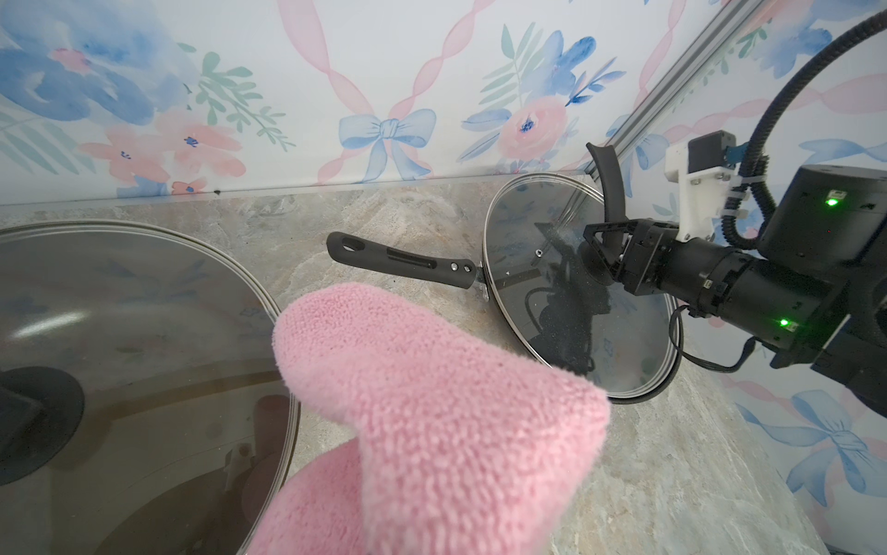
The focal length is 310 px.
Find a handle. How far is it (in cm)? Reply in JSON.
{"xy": [352, 251], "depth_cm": 29.4}
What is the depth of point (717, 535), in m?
0.406
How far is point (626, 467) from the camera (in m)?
0.410
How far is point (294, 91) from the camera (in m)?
0.362
